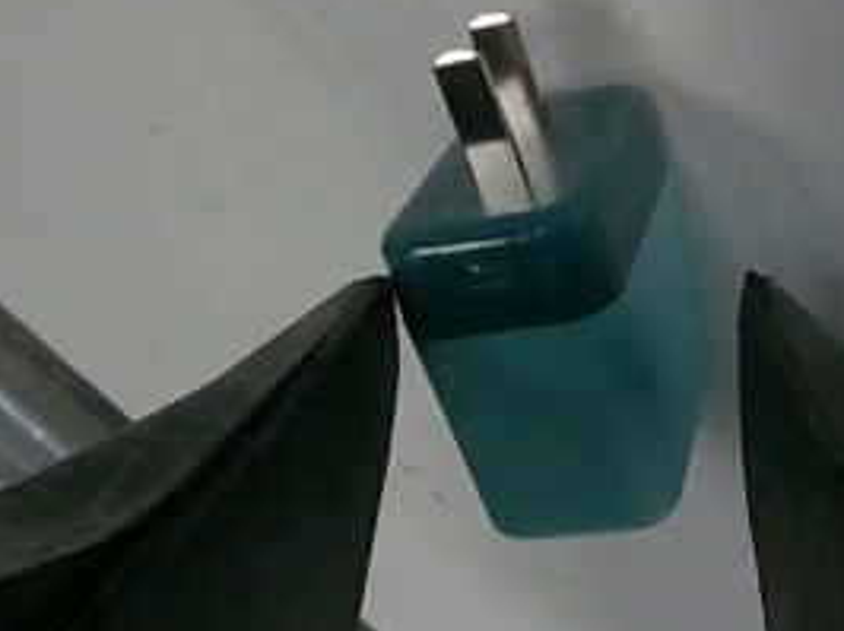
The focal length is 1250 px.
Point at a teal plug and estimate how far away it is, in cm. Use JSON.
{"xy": [540, 242], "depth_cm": 13.6}
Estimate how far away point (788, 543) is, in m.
0.101
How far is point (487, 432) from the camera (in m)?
0.147
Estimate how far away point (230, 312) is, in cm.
20.0
